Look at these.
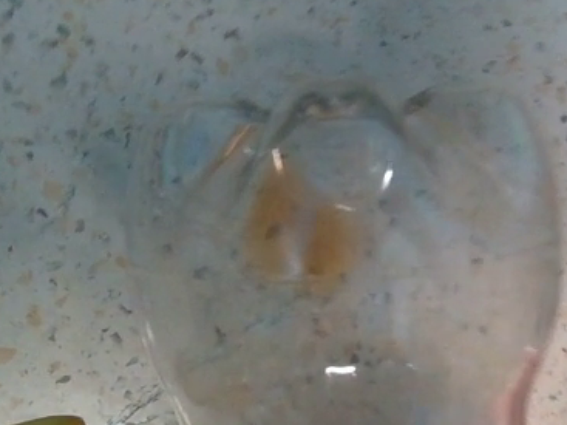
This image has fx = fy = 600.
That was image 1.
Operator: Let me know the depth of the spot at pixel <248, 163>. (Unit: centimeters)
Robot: 13.4 cm.
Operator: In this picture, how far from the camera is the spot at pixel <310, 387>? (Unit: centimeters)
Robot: 14.1 cm.
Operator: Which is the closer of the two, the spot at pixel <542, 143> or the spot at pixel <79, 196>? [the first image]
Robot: The spot at pixel <79, 196>.
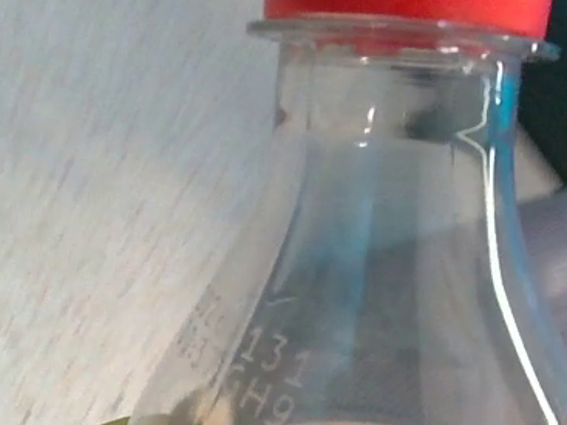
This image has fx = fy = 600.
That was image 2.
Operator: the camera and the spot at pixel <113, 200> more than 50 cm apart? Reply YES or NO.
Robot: NO.
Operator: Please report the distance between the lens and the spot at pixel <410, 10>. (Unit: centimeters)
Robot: 7.0 cm.
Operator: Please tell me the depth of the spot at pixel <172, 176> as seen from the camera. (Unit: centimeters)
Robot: 34.0 cm.
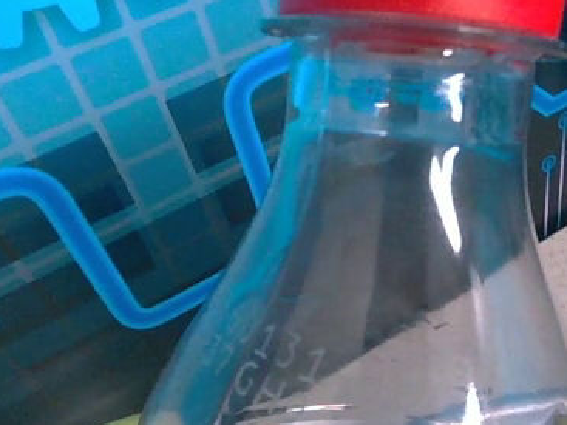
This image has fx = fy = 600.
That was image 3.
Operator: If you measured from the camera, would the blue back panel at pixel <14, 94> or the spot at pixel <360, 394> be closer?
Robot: The spot at pixel <360, 394>.
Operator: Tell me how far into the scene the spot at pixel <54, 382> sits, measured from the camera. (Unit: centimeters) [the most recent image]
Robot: 41.4 cm.
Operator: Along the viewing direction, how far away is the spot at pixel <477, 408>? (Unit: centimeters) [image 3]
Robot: 6.3 cm.
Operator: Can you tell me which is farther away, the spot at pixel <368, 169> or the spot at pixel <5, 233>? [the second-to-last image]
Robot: The spot at pixel <5, 233>.
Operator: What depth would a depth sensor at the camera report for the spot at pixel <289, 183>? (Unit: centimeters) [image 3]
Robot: 7.7 cm.
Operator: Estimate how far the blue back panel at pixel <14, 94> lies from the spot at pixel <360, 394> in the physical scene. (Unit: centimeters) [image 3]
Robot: 30.0 cm.
